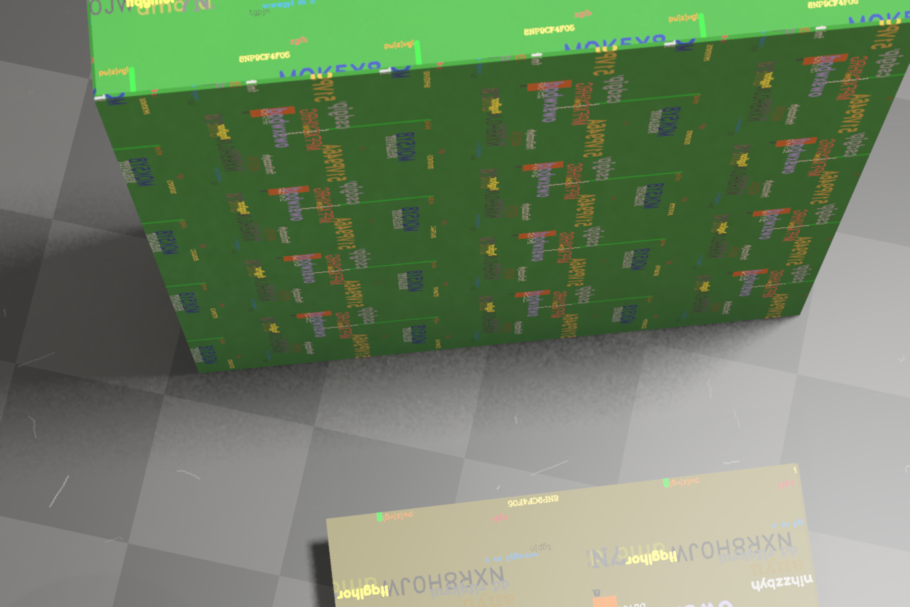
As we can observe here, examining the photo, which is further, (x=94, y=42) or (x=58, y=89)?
(x=58, y=89)

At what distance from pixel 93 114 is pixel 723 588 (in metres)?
0.258

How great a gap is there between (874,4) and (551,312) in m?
0.255

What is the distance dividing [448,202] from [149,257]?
197mm

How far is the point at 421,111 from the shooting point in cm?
72.8

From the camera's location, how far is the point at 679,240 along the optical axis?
866 millimetres

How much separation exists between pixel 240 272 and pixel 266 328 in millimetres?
67

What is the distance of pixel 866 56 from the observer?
720 mm

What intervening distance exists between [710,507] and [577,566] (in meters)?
0.045

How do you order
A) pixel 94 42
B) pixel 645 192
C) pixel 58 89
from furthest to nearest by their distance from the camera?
pixel 58 89 > pixel 645 192 > pixel 94 42

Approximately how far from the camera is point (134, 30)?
2.290 feet

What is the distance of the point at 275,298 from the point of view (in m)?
0.885

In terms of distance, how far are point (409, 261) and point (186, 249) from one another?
7.0cm

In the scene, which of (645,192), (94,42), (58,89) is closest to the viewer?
(94,42)

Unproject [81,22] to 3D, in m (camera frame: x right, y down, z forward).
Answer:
(-0.123, -0.093, 0.997)

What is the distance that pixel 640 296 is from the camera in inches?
36.43

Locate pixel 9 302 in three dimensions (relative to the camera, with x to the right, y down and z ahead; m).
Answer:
(-0.143, 0.000, 0.973)

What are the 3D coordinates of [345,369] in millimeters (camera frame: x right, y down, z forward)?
(-35, 21, 967)

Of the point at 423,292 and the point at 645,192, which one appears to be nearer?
the point at 645,192

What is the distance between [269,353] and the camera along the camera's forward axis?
95.0cm

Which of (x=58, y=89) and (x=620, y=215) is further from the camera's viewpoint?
(x=58, y=89)

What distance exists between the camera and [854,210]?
3.213 ft

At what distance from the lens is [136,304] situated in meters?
0.973
